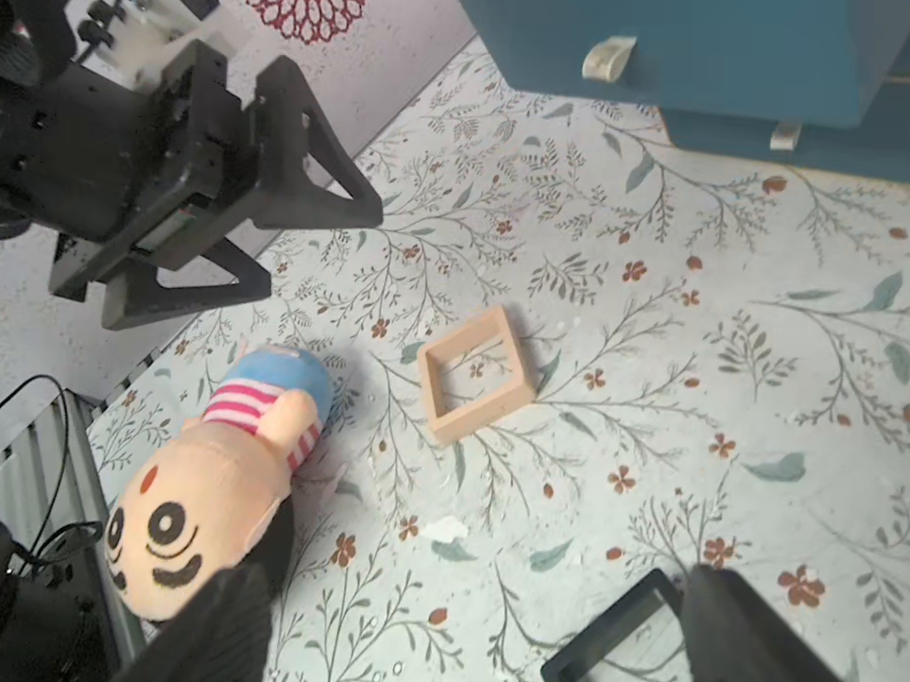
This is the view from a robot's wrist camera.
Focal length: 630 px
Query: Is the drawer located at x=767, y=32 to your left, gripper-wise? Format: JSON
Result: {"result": false}
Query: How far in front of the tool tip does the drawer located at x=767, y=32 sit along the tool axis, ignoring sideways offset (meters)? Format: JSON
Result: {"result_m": 0.164}
